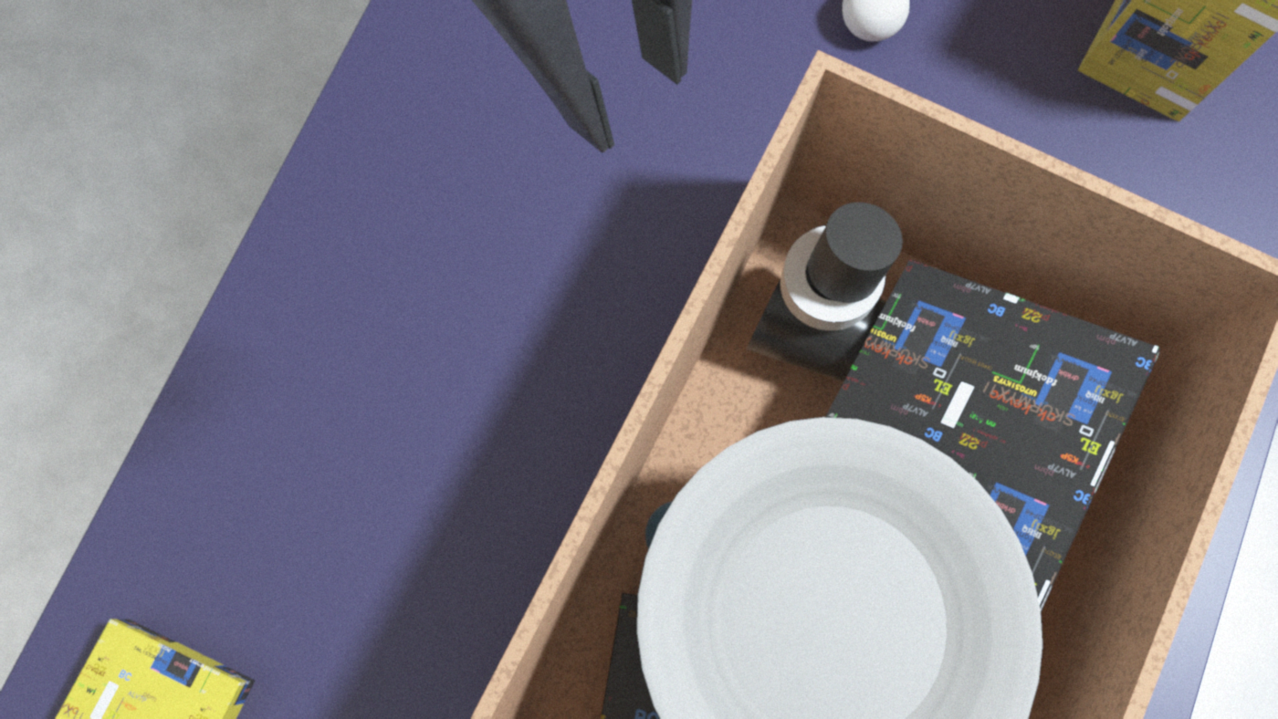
Query: Between the plate at (x=837, y=585) and the spot at pixel (x=608, y=157), what's closest to the camera?
Result: the plate at (x=837, y=585)
Query: Which of the spot at pixel (x=1220, y=630) and the cylinder at (x=854, y=252) is at the greater distance from the camera?
Result: the spot at pixel (x=1220, y=630)
Query: Would you say the spot at pixel (x=51, y=455) or the spot at pixel (x=184, y=710) is farther from the camera?
Result: the spot at pixel (x=51, y=455)
Query: How far away from the viewer does the spot at pixel (x=789, y=682) sit in cm?
Result: about 53.0 cm
